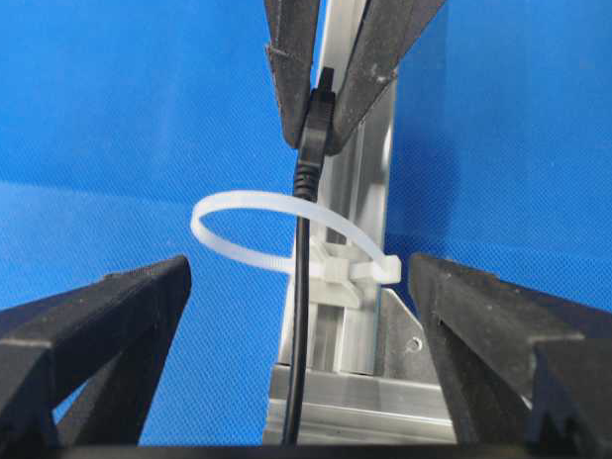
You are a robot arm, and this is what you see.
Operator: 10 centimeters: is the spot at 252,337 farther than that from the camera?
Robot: yes
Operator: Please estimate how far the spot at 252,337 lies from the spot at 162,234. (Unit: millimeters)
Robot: 53 millimeters or so.
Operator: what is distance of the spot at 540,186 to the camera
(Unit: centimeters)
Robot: It's roughly 25.0 centimeters from the lens.
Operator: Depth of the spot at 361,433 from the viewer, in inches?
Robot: Its depth is about 7.3 inches.
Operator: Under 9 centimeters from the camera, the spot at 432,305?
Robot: no
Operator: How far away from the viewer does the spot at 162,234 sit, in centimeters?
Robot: The depth is 24.1 centimeters.
